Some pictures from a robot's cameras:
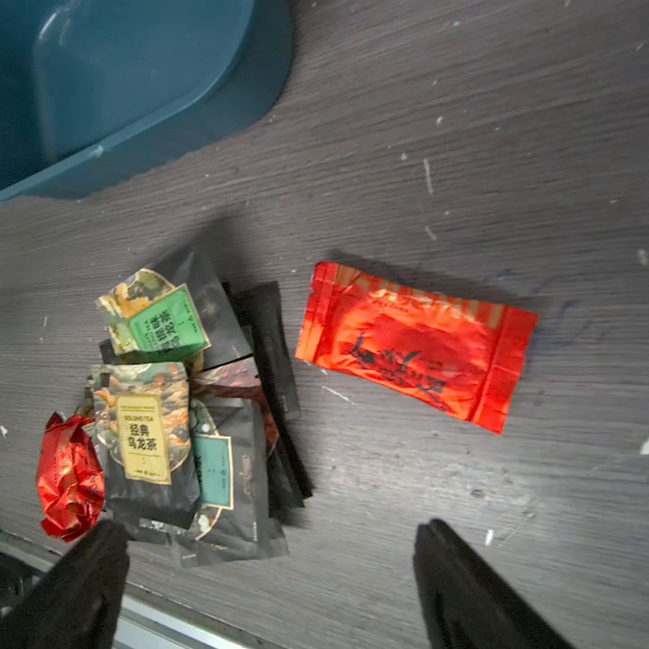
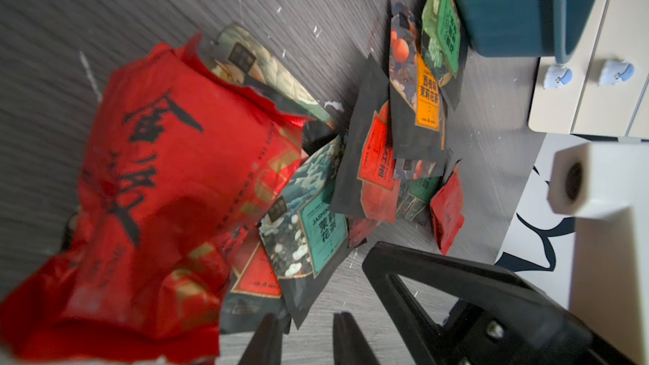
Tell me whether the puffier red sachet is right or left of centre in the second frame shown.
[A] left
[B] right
A
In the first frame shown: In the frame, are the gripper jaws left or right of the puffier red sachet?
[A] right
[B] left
B
